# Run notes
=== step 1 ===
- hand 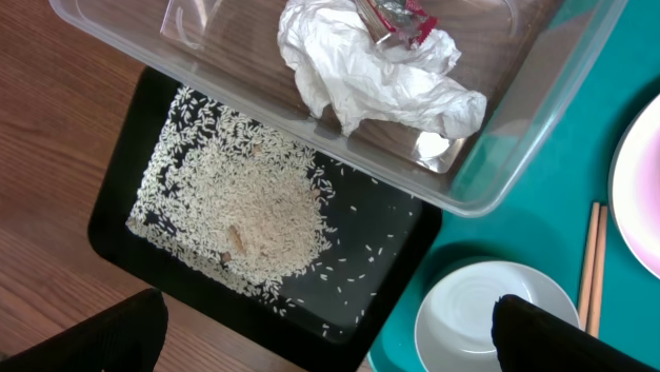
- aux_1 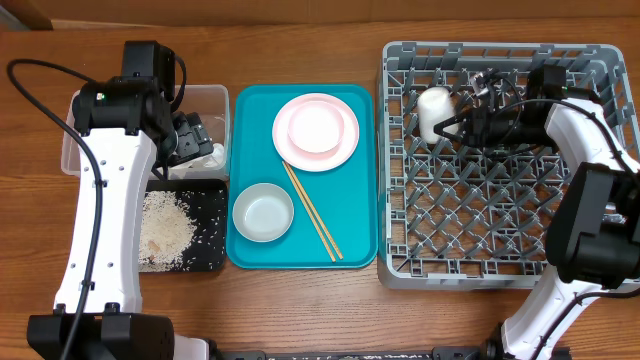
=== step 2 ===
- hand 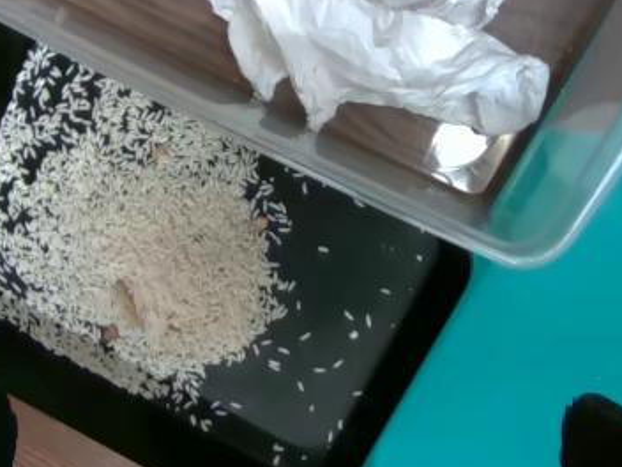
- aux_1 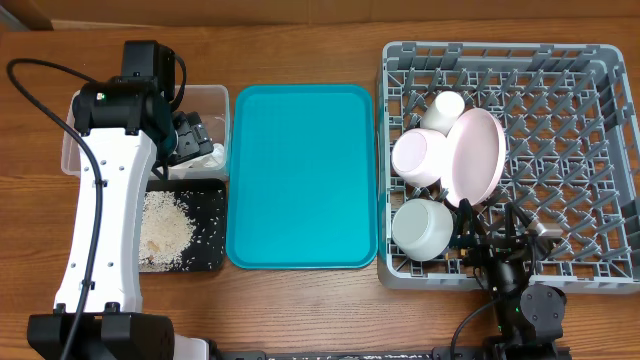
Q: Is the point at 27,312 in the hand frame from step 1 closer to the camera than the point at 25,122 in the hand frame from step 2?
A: no
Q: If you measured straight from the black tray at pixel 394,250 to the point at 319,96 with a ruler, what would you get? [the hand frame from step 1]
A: 150 millimeters
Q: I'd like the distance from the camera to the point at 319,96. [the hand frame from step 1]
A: 275 millimeters
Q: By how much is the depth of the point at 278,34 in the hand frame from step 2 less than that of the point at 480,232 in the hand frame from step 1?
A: 47 millimeters
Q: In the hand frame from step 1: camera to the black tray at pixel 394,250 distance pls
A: 310 millimeters
